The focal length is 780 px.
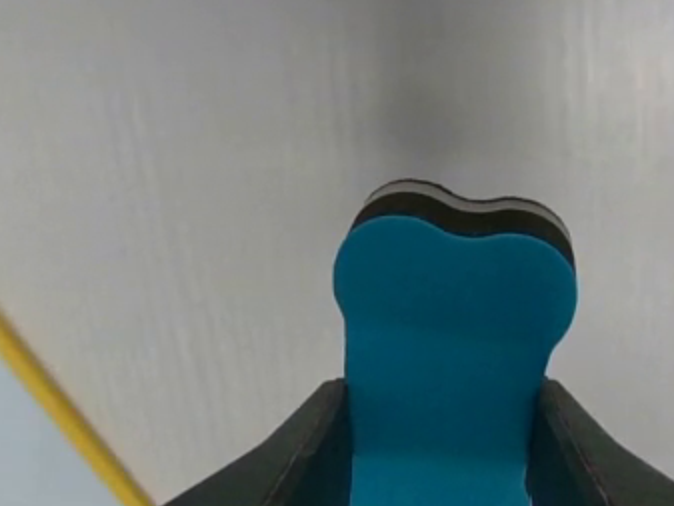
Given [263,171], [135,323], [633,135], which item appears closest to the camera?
[633,135]

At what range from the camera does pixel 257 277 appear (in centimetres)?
23.0

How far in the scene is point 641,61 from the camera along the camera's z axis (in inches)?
7.55

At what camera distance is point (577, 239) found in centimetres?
21.0

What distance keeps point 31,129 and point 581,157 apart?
0.486ft

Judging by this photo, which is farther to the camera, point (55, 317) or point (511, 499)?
point (55, 317)

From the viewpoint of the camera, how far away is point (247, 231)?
0.226 meters

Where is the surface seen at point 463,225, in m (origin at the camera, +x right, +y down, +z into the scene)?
(0.022, -0.005, 0.134)

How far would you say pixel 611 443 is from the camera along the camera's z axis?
104mm

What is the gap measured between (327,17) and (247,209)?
0.056 metres

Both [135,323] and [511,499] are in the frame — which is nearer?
[511,499]

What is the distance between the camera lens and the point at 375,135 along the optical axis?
21.0cm

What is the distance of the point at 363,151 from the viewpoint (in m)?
0.212

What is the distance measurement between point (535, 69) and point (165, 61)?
0.095 metres

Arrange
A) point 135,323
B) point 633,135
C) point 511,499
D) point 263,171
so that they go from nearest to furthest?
point 511,499 < point 633,135 < point 263,171 < point 135,323

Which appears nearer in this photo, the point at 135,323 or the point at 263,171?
the point at 263,171

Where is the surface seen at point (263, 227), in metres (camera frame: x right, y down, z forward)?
(-0.020, -0.007, 0.225)

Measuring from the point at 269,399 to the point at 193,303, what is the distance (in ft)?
0.124

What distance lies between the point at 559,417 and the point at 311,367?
5.10 inches

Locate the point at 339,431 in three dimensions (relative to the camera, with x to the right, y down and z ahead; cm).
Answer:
(0.0, 2.9, 12.6)

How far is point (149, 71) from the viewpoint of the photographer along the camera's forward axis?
21.5cm

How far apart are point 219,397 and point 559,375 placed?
0.344 ft

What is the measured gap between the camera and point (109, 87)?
0.218 m
